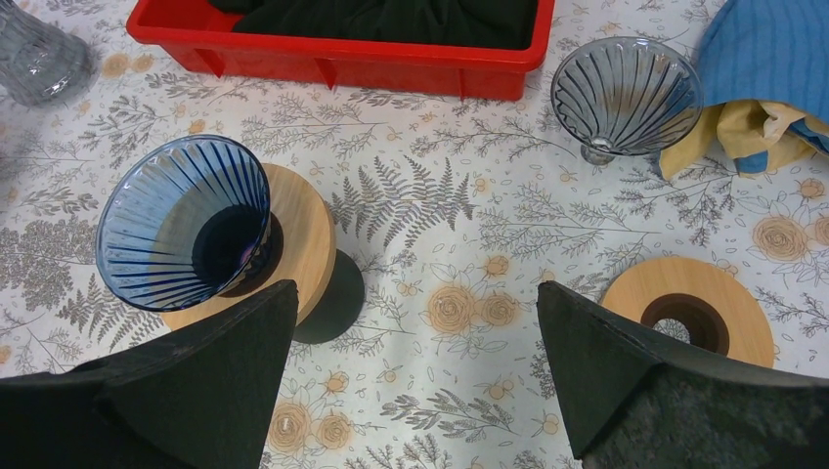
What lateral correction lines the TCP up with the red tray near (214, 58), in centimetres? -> 22.7 cm to the left
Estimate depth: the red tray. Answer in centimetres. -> ~46.7 cm
